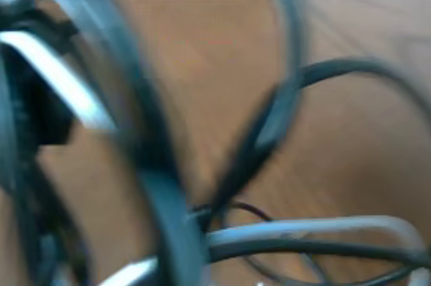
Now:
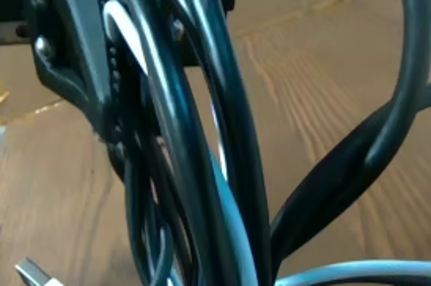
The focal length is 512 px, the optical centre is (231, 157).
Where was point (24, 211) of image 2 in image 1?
out of view
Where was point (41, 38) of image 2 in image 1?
moved
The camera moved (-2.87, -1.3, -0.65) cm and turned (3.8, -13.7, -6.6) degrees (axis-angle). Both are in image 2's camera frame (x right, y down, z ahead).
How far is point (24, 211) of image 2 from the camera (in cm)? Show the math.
Match in image 1: out of view, so can't triangulate
Estimated depth ~ 64.6 cm
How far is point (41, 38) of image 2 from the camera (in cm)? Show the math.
Match in image 1: it moved, so can't triangulate
Estimated depth ~ 16.8 cm
